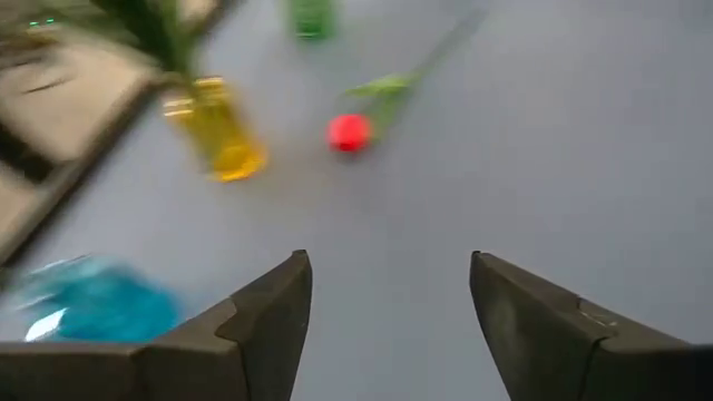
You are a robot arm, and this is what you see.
Q1. After turning this image 90 degrees to the right, is the yellow vase in the top or bottom half?
A1. top

Q2. With the gripper at the image centre, which of its sides is less likely to bump the yellow vase, right or left?
A2. right

